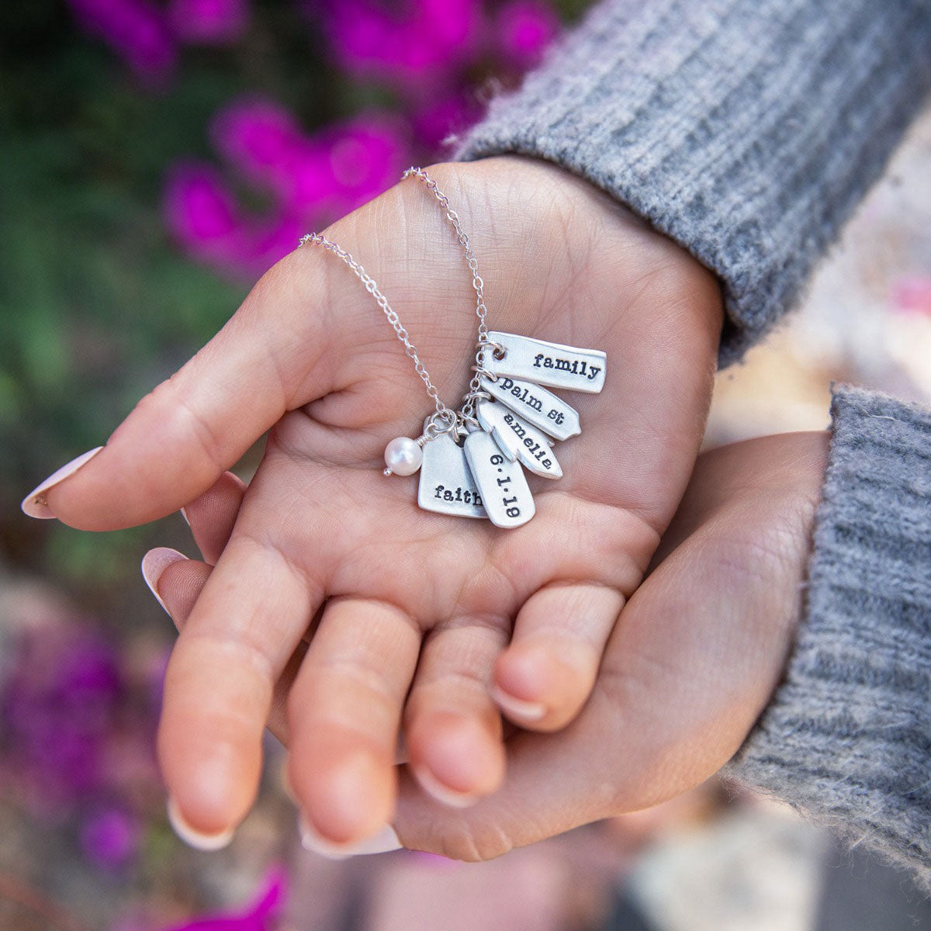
Operator: What's the grasp width for the silver charm tag at x=548, y=363? (in centimetres)
Robot: ~0.7 centimeters.
Operator: Can u tell how long the silver charm tag at x=548, y=363 is
(in centimetres)
Robot: ~2.1 centimeters.
Operator: What distance is the silver necklace from the camera at? (in centimetres)
Robot: ~23.7 centimeters.
